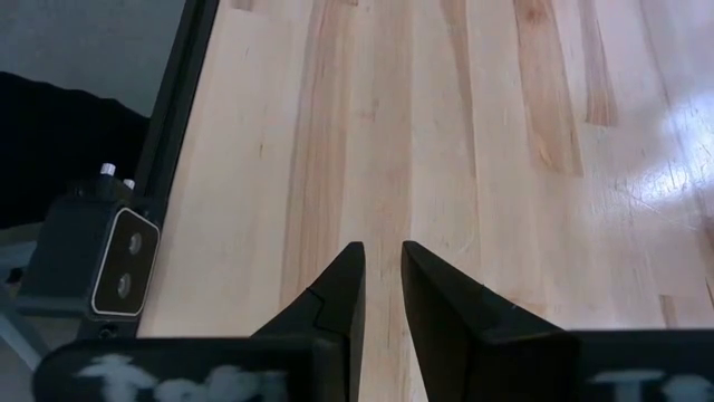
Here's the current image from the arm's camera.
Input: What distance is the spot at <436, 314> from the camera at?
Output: Looking through the camera, the spot at <436, 314> is about 8.0 centimetres away.
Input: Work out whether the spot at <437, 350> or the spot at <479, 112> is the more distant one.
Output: Out of the spot at <437, 350> and the spot at <479, 112>, the one further from the camera is the spot at <479, 112>.
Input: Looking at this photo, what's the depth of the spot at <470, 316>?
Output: The distance from the camera to the spot at <470, 316> comes out to 6.5 centimetres.
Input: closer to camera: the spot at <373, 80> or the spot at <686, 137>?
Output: Depth-wise, of the spot at <373, 80> and the spot at <686, 137>, the nearer is the spot at <373, 80>.
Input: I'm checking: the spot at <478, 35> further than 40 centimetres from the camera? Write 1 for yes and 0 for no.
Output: 0
